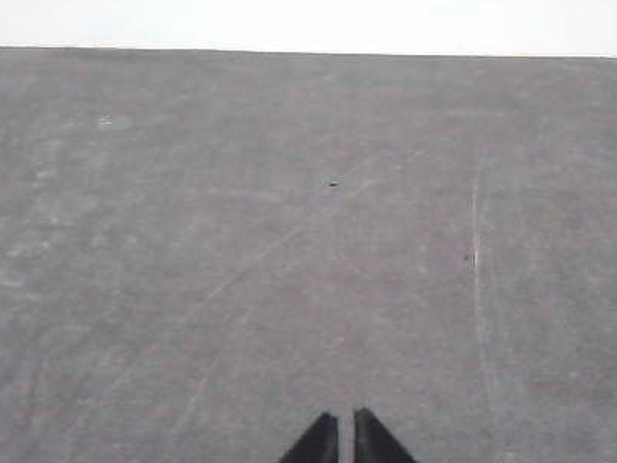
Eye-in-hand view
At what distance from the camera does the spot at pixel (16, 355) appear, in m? 0.308 m, roughly.
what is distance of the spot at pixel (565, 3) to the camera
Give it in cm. 67.5 cm.
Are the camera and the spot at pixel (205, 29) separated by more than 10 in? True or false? True.
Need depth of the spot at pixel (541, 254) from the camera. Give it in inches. 15.0 in or so.
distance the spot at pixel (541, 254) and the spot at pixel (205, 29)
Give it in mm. approx 439 mm
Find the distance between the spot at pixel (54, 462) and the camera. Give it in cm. The camera is 25.6 cm from the spot at pixel (54, 462).
